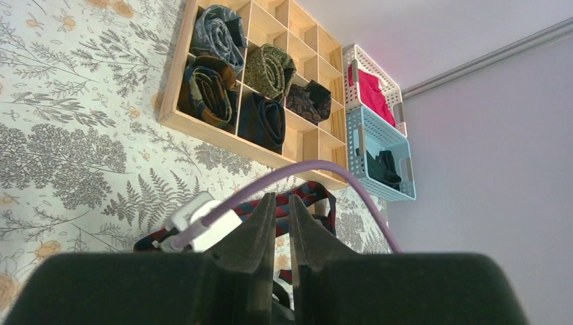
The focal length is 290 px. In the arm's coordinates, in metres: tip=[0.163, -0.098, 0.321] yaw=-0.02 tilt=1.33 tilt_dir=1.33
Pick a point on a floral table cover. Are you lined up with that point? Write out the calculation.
Floral table cover: pixel (102, 170)
Going straight down, the gripper lands at: (194, 225)
Error right in the image ≈ -0.032 m
Error up in the image ≈ 0.092 m
Image right, in the arm's axes = (cos(yaw), sin(yaw)) = (cos(-0.02), sin(-0.02)) = (1.000, -0.020)
Image up, in the arm's axes = (-sin(yaw), cos(yaw)) = (0.020, 1.000)
Move = error right × image right + error up × image up = -0.032 × (1.000, -0.020) + 0.092 × (0.020, 1.000) = (-0.030, 0.093) m
Target = tip + move = (0.163, -0.098) + (-0.030, 0.093) = (0.133, -0.005) m
Distance to move = √((-0.030)² + 0.093²) = 0.098 m
Lined up (within 0.02 m)? 0.098 ≥ 0.02, so no
